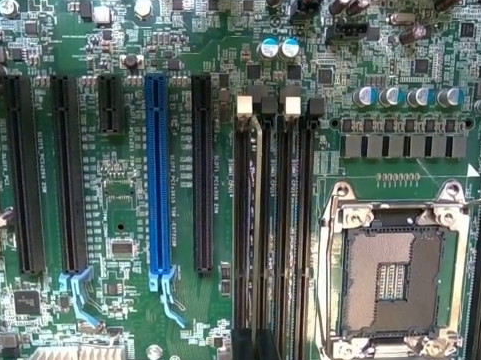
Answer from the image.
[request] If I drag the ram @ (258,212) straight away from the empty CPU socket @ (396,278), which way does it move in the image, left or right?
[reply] left
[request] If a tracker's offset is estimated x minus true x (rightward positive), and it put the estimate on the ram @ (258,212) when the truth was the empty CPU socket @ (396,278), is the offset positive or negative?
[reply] negative
